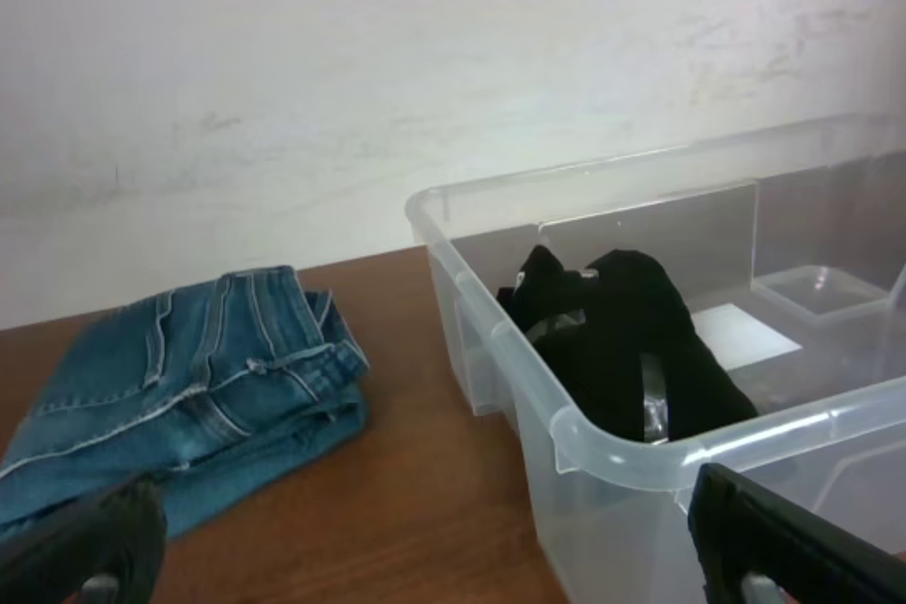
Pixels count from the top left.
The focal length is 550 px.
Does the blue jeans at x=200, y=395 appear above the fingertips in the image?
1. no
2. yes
2
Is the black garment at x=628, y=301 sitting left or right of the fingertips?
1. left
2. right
2
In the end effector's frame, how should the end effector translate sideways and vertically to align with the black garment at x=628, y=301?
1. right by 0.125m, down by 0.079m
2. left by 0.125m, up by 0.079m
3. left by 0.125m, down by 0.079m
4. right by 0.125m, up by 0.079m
1
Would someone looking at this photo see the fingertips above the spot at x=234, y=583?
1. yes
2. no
1
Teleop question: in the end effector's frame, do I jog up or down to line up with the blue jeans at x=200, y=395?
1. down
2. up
1
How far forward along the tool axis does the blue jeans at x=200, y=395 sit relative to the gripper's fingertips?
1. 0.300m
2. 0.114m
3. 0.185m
3
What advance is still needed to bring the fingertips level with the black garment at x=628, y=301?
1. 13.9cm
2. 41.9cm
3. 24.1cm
3
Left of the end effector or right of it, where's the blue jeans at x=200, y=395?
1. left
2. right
1
